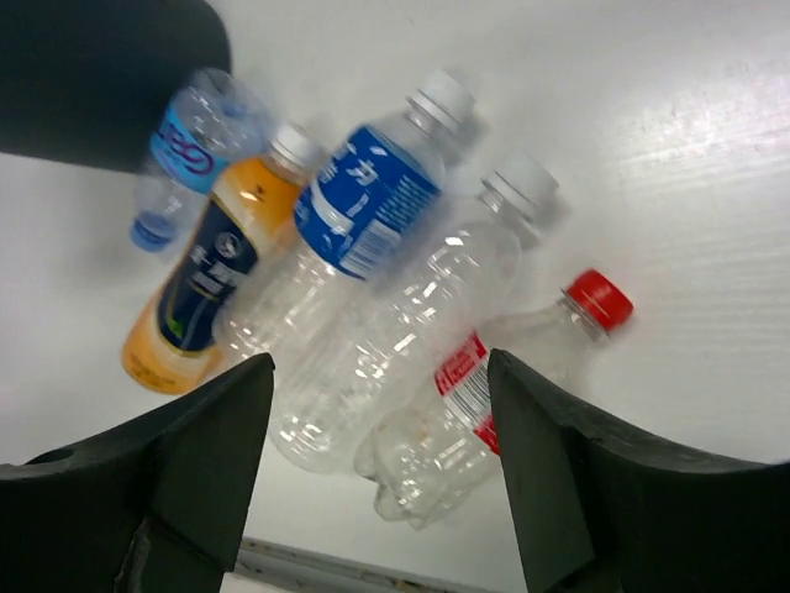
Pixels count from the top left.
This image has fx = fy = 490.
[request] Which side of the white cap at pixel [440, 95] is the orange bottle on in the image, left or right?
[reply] Left
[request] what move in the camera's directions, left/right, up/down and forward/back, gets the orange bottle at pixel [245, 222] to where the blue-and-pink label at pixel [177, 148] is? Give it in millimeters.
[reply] 51 mm to the left, then 52 mm up, then 19 mm forward
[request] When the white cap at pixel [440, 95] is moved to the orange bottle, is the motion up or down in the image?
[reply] Down
